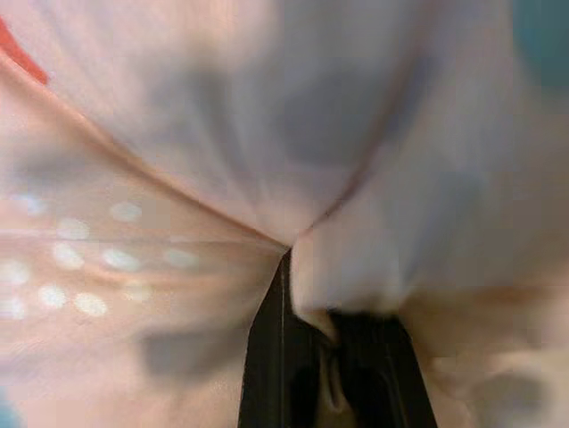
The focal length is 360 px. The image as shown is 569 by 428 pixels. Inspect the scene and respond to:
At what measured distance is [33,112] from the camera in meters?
0.08

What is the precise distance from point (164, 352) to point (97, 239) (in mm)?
38

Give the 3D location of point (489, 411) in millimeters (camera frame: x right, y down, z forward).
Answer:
(53, 51, 92)

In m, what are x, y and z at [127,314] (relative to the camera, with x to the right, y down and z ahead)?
(-0.044, 0.028, 0.101)

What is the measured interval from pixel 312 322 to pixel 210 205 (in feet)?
0.11

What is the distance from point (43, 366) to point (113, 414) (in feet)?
0.07

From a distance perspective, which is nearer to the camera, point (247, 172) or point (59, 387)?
point (247, 172)

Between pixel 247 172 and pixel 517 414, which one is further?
pixel 517 414

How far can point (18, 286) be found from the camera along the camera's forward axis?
0.10 m

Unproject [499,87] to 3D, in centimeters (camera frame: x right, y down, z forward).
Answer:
(5.1, -3.0, 8.5)

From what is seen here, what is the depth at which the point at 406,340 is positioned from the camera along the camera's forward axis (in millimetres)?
69

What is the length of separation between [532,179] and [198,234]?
0.08 m

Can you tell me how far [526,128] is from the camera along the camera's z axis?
8.5 centimetres

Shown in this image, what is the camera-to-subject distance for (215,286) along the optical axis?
0.297 feet

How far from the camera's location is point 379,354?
66mm

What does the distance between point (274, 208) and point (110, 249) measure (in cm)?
4.6

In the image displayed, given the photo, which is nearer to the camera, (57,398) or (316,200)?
(316,200)

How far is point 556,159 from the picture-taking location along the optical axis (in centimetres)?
8.6

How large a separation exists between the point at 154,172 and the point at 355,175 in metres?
0.04

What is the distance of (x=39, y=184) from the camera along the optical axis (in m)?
0.08

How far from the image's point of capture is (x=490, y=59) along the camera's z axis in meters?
0.08
